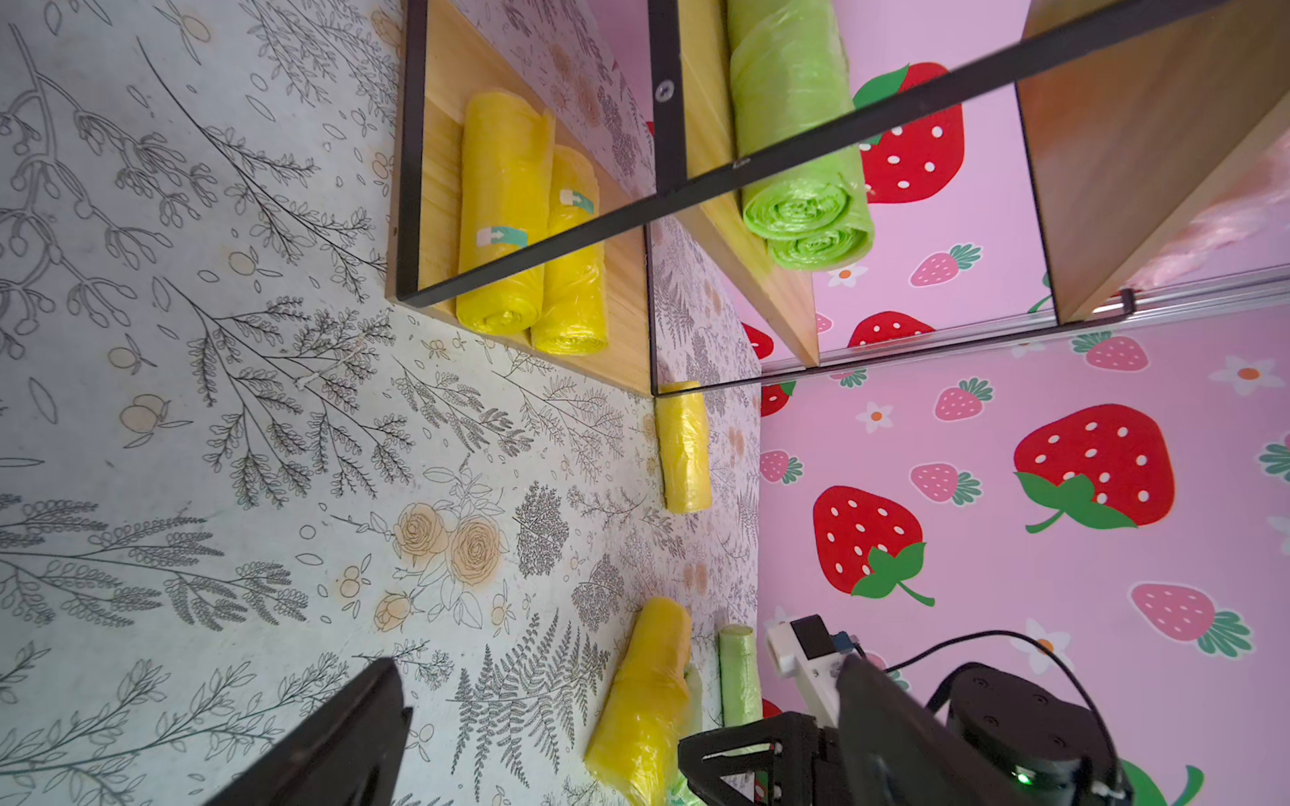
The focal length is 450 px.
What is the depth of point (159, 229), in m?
0.168
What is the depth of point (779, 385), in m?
0.945
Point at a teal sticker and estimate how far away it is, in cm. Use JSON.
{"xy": [490, 236], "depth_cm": 24.8}
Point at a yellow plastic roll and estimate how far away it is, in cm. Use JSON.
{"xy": [508, 136], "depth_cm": 26.4}
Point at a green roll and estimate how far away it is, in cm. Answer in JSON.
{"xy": [790, 85], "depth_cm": 19.4}
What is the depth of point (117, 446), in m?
0.153
